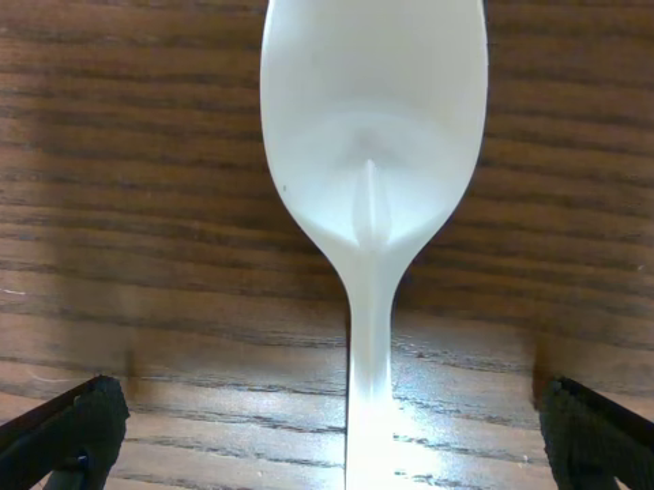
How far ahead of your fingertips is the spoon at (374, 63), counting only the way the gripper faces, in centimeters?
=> 1.0 centimeters
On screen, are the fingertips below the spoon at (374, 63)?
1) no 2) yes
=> 2)
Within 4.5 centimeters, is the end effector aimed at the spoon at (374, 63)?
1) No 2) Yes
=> 1)
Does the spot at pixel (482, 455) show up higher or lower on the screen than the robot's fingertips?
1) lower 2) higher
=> 1)
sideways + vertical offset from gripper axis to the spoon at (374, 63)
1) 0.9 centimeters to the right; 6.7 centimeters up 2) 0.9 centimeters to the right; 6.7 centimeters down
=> 1)
